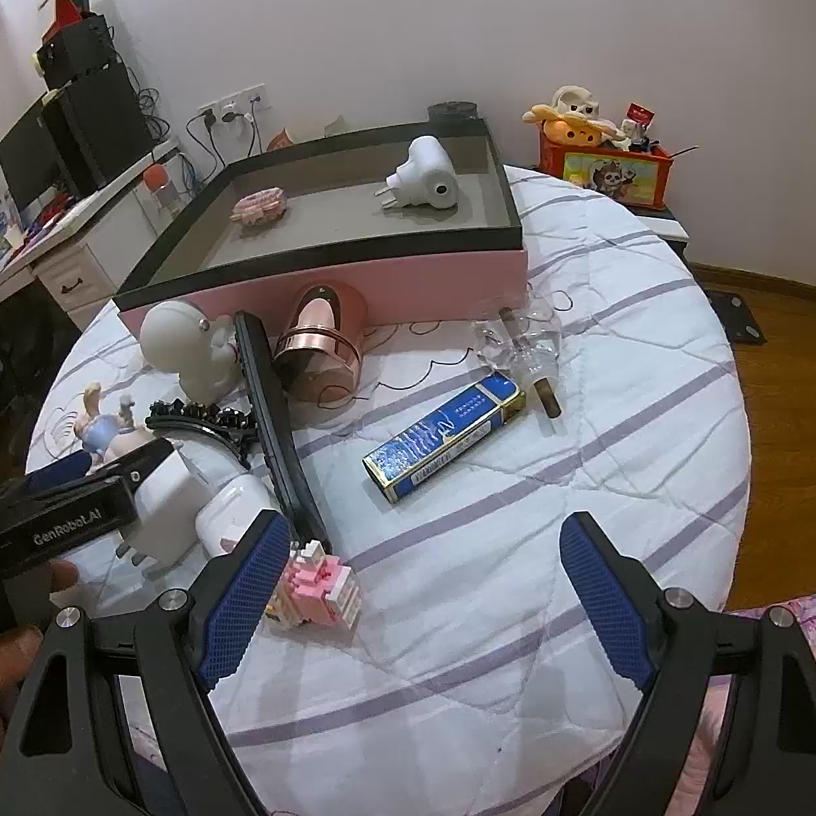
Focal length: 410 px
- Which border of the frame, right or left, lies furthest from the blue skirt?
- Right
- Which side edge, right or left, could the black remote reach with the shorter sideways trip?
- Left
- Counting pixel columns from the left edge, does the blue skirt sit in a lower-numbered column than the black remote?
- Yes
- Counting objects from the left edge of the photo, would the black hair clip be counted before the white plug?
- Yes
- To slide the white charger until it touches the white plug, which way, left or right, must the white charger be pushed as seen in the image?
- Right
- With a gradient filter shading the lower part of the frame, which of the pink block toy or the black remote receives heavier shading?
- The pink block toy
